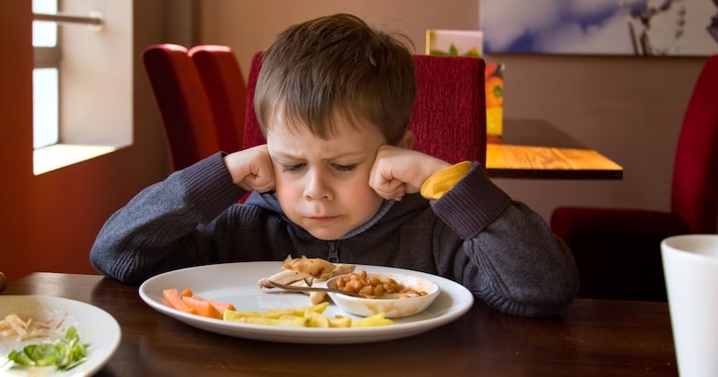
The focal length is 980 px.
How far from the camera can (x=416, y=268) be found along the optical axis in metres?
1.44

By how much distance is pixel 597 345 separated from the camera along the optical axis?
3.17ft

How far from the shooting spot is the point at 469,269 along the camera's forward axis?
1.34 m

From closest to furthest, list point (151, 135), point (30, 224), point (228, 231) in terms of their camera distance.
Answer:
point (228, 231)
point (30, 224)
point (151, 135)

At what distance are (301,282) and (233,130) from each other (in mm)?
2157

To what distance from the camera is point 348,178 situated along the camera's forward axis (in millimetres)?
1298

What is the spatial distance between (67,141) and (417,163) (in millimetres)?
2364

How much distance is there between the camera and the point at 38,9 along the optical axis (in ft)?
10.3

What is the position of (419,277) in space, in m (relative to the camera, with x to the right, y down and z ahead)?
(0.07, 0.10, 1.12)

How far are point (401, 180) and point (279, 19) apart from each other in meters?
3.22

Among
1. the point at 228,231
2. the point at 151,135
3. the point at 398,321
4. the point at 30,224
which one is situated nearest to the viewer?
the point at 398,321

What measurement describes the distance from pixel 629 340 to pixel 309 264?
1.22 feet

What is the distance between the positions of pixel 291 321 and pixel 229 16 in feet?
11.9

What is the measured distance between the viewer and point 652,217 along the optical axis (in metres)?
3.38

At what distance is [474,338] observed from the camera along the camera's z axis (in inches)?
38.2

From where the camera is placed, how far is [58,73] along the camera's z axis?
11.0 feet

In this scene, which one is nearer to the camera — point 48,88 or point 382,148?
point 382,148

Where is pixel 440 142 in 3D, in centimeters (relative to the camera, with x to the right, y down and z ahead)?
(15, -8, 179)

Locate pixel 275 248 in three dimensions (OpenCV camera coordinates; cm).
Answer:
(-12, 9, 146)

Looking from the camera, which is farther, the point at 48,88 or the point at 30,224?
the point at 48,88

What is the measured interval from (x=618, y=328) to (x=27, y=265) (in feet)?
6.21

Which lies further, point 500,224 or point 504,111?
point 504,111

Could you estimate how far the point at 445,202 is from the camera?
1.19 meters
